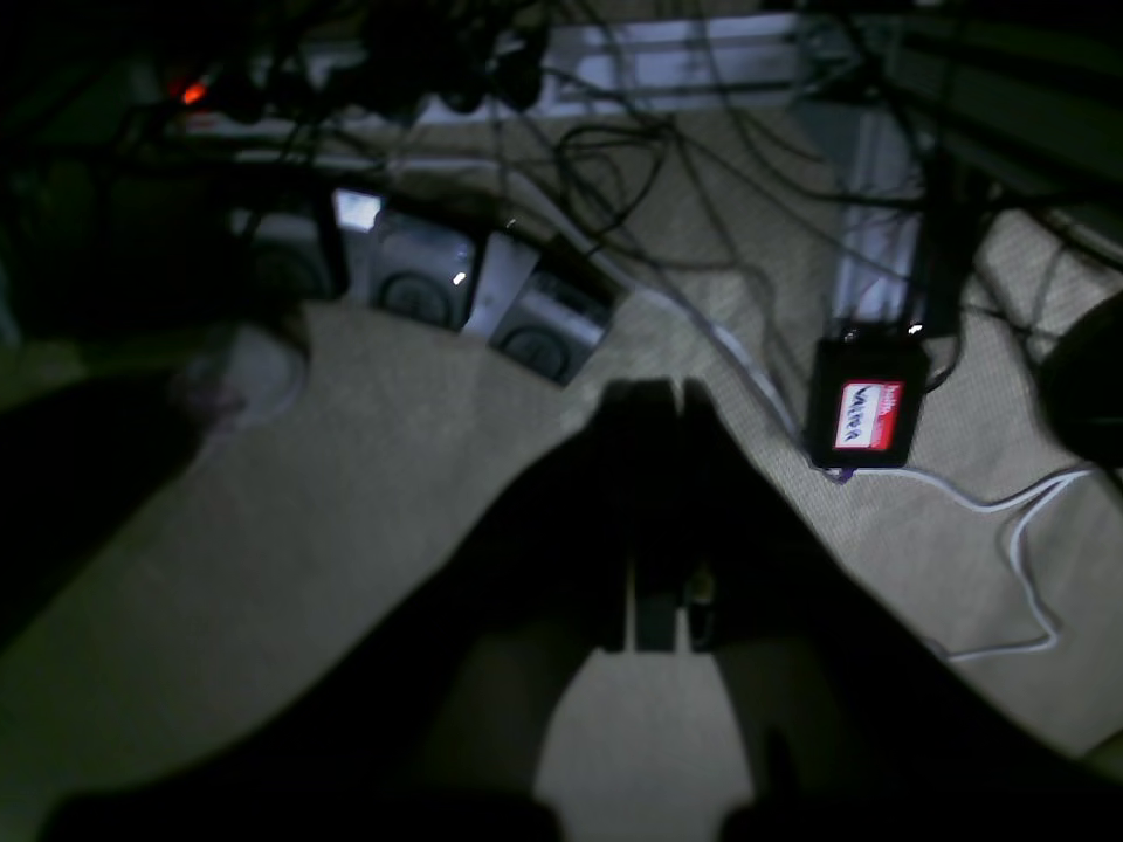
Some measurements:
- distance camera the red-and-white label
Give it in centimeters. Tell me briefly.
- Close to 63.1 cm.
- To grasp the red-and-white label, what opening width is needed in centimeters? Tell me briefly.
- 5.9 cm, roughly.
